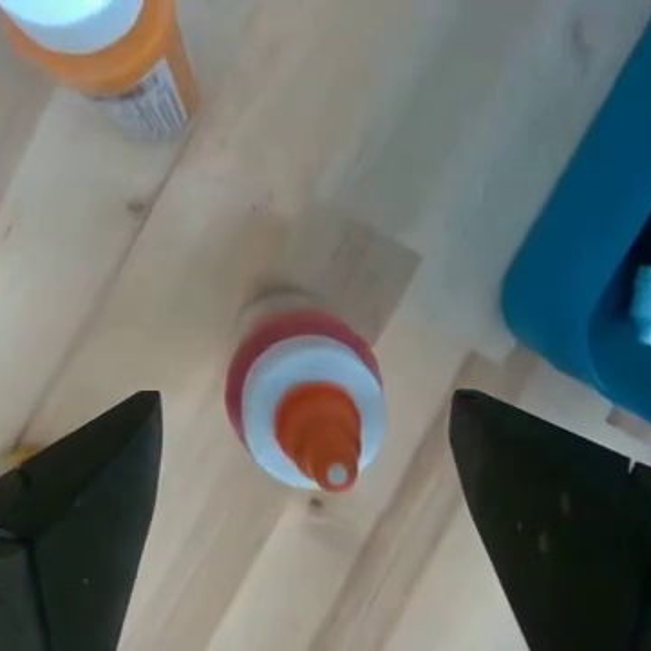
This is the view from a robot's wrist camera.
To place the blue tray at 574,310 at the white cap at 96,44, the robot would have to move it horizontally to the left in the image.
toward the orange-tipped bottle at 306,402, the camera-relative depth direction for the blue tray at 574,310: closer
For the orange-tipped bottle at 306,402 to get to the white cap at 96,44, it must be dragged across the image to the left.
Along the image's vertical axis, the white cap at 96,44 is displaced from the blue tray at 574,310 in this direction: up.
